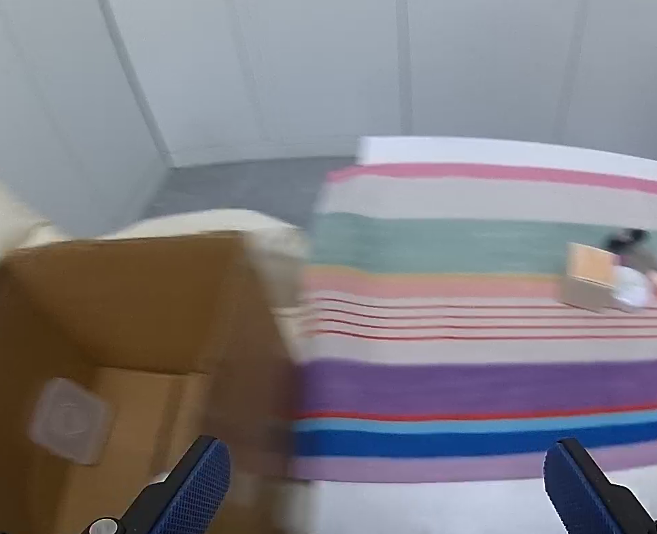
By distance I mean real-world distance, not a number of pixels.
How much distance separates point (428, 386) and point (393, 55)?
39.71 inches

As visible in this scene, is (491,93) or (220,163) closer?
(491,93)

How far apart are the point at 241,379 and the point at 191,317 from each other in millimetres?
131

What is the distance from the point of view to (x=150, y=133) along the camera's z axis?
1410 mm

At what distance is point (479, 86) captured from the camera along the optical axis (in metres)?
1.079

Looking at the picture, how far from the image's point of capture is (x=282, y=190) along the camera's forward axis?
1.328 meters

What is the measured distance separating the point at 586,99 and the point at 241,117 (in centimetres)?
108.5

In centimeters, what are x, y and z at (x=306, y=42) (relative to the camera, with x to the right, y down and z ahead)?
(-8.2, -65.3, 109.1)

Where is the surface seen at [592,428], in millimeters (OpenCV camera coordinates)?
(238, 142, 304)

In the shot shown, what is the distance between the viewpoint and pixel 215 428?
8.20 inches

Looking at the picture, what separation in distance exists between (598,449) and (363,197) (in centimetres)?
40.1

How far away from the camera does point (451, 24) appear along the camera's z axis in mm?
956

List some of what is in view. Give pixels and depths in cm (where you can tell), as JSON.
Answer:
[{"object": "box", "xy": [116, 384], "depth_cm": 46.3}, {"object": "clear square lid", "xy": [69, 420]}]

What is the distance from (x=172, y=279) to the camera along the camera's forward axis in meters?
0.318

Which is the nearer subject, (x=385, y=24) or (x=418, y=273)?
(x=418, y=273)

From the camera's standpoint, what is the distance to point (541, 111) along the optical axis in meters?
1.083

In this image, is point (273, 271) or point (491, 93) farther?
point (491, 93)

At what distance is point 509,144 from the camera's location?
23.05 inches
